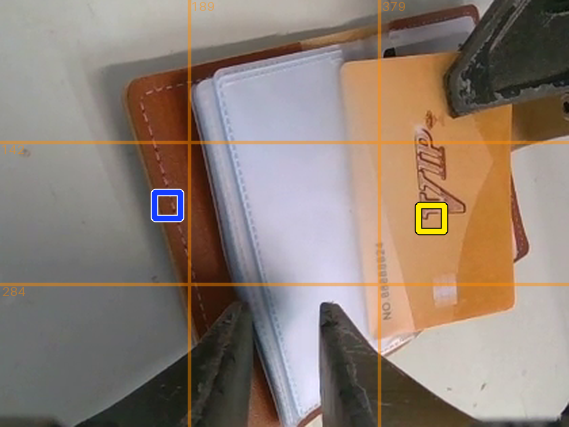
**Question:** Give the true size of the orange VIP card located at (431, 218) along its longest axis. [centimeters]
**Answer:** Roughly 8.6 centimeters

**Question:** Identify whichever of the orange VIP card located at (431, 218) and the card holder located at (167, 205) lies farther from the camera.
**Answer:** The orange VIP card

